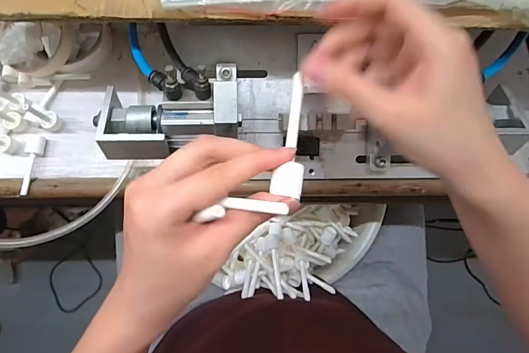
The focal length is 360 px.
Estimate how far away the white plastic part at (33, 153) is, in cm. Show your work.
Edge pixels: (37, 134), (25, 196)
Physical size ≈ 6.8 cm
Size in the image = √((37 − 25)² + (196 − 134)²) = 63 px
Depth = focal length × physical size ÷ size in the image = 360 × 6.8 ÷ 63 = 38.9 cm
